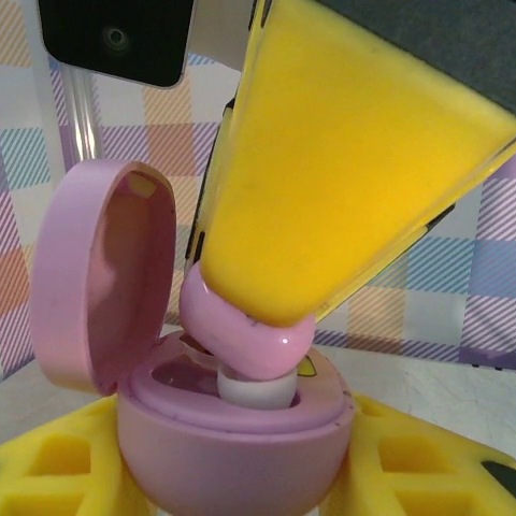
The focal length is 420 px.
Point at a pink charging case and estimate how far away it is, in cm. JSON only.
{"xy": [202, 454], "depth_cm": 5.3}
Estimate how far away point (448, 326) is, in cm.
66.3
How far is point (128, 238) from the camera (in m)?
0.08
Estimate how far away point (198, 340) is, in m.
0.06
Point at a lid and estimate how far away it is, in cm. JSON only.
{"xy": [104, 252], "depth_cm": 7.2}
